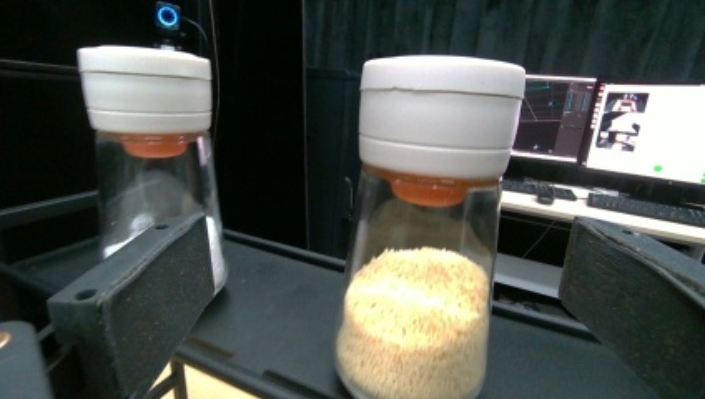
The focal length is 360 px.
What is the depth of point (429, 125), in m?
0.106
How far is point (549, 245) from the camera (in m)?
1.473
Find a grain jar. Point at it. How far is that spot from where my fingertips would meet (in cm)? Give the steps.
Where the fingertips would meet: at (380, 220), depth ≈ 11.2 cm
Grain jar: at (419, 275), depth ≈ 12.0 cm
Ahead = object depth − fingertip depth = 12.0 − 11.2 = 0.8 cm
Right of the fingertips ≈ 1.4 cm
Down from the fingertips ≈ 1.9 cm
Distance = √(ahead² + right² + down²) = √(0.8² + 1.4² + 1.9²) = 2.5 cm
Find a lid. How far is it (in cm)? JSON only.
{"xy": [441, 113], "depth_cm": 10.4}
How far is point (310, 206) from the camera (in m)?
1.603
